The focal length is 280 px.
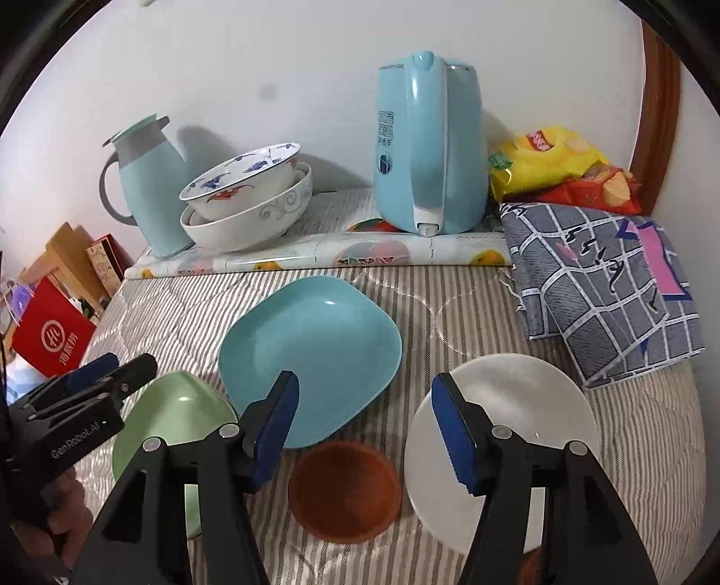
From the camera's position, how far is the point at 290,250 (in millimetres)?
303

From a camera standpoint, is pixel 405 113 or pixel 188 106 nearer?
pixel 405 113

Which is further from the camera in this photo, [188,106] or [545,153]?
[188,106]

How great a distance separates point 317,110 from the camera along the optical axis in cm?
33.2

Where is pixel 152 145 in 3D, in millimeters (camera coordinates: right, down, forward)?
(-322, -243, 270)

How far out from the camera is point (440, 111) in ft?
0.55

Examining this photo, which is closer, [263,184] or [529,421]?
[529,421]

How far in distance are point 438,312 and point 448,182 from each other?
13.2 centimetres

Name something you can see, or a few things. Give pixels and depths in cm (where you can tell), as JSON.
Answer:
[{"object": "white bowl", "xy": [503, 419]}, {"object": "brown bowl", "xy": [344, 490], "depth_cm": 16.0}, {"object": "blue plate", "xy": [315, 356], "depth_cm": 23.6}]

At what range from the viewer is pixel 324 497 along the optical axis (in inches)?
6.10

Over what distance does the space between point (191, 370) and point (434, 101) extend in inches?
13.20

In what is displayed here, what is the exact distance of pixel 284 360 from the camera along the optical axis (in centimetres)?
23.7

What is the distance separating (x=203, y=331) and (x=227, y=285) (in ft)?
0.22

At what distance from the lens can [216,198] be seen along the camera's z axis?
0.865ft

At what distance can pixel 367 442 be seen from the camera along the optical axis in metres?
0.19

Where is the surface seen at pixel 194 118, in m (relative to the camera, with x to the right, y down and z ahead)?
(-0.294, -0.323, 0.325)

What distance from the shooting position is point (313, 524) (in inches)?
5.14

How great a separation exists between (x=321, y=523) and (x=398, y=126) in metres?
0.34
